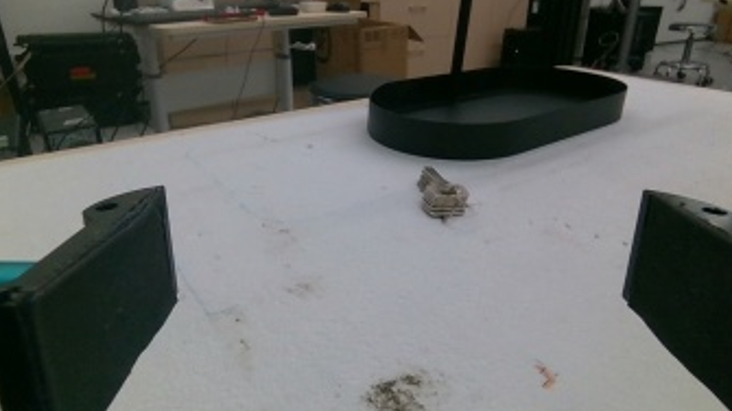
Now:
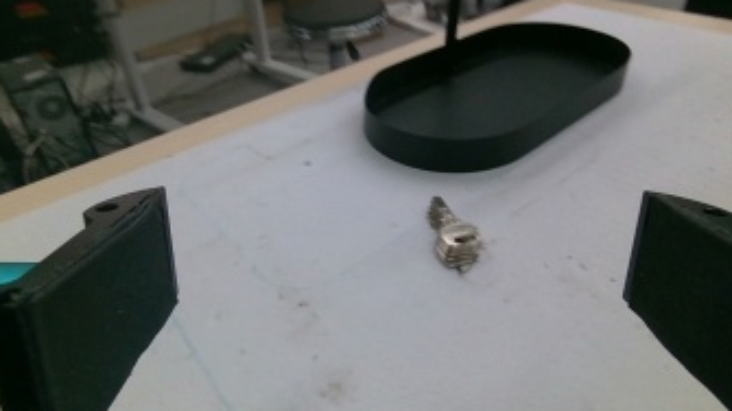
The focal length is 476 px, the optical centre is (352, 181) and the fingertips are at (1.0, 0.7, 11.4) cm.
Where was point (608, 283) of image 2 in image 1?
[592, 237]
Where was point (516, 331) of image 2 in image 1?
[494, 262]
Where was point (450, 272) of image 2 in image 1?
[434, 220]
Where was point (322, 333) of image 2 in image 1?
[298, 251]
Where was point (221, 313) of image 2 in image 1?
[203, 232]
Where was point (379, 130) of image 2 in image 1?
[379, 118]
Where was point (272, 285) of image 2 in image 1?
[256, 217]
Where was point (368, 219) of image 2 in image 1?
[360, 183]
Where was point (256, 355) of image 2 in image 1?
[230, 260]
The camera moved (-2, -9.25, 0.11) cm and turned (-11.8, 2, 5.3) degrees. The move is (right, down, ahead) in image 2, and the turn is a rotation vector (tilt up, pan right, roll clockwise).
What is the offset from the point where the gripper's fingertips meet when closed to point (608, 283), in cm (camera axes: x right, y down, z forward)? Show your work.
Same point in image 1: (592, 237)
Lens distortion: small
With the camera's turn undone = (592, 237) rotated by (11.8, -2, -5.3) degrees = (571, 117)
Disparity in y = 117 - 283 = -166 px
Pixels from centre = 117 - 181 = -64 px
Depth = (focal length * move down - pixels from centre * move ahead) / disparity = (476 * (-9.25) - (-64) * 0.11) / (-166) = (-4403 - (-7.04)) / (-166) = -4395.96 / (-166) = 26.5 cm
Right of the camera = (x - centre x) * depth / focal length = (608 - 352) * 26.5 / 476 = 14.3 cm
Down from the camera = (y - centre y) * depth / focal length = (283 - 181) * 26.5 / 476 = 5.7 cm
From the fingertips = (right, down, depth) - fingertips = (14.3, 5.7, 26.5) - (1.0, 0.7, 11.4) = (13.3, 5.0, 15.1) cm
Between the fingers? no
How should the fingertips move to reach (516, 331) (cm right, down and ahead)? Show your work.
Same point in image 1: (494, 262)
Lens distortion: small
With the camera's turn undone = (494, 262) rotated by (11.8, -2, -5.3) degrees = (477, 151)
Disparity in y = 151 - 331 = -180 px
Pixels from centre = 151 - 181 = -30 px
Depth = (focal length * move down - pixels from centre * move ahead) / disparity = (476 * (-9.25) - (-30) * 0.11) / (-180) = (-4403 - (-3.3)) / (-180) = -4399.7 / (-180) = 24.4 cm
Right of the camera = (x - centre x) * depth / focal length = (516 - 352) * 24.4 / 476 = 8.4 cm
Down from the camera = (y - centre y) * depth / focal length = (331 - 181) * 24.4 / 476 = 7.7 cm
From the fingertips = (right, down, depth) - fingertips = (8.4, 7.7, 24.4) - (1.0, 0.7, 11.4) = (7.4, 7.0, 13.0) cm
Between the fingers? no
